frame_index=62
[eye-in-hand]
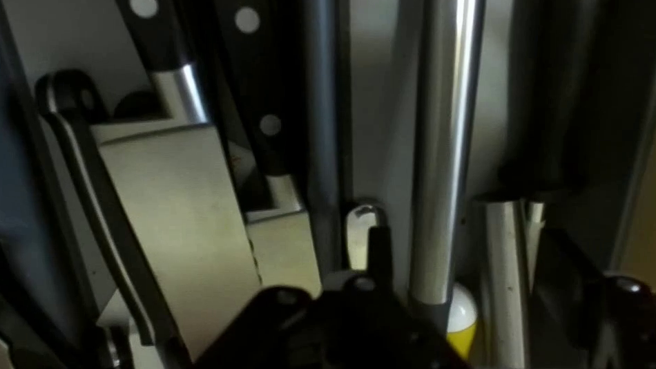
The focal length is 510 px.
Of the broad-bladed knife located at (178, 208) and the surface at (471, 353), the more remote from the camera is the surface at (471, 353).
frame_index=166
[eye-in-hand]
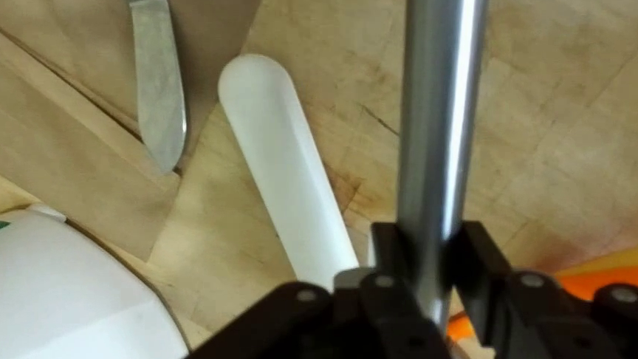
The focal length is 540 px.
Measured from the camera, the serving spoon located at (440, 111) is 13.8cm away.
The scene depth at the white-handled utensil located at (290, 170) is 21.1cm.
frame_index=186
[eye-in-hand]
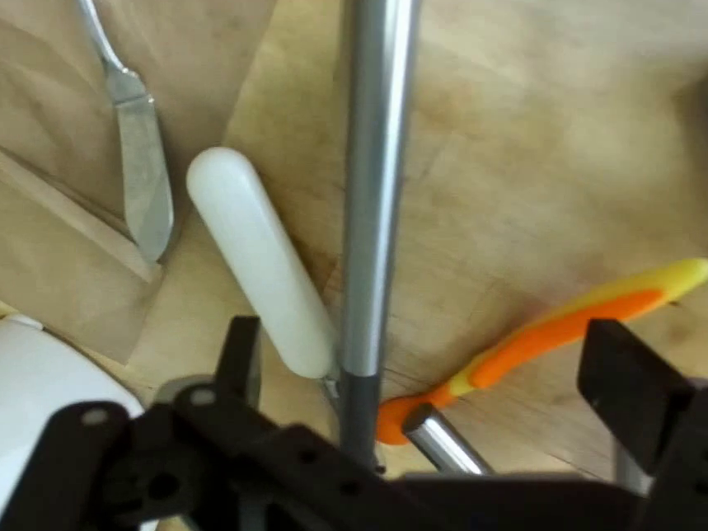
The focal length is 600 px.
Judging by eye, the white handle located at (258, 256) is 25.1cm from the camera.
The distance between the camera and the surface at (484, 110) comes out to 22.2cm.
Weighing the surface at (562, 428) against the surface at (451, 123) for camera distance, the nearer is the surface at (451, 123).
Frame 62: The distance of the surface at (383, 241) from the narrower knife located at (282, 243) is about 5.9cm.
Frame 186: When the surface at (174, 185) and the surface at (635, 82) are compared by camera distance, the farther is the surface at (174, 185).
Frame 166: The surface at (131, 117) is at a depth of 24.0cm.
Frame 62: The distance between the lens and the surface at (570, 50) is 17.1cm.
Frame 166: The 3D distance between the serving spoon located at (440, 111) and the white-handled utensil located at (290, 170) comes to 8.5cm.
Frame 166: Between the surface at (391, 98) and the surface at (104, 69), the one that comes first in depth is the surface at (391, 98).
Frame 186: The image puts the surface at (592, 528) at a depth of 8.8cm.
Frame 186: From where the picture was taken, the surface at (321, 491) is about 8.3cm away.
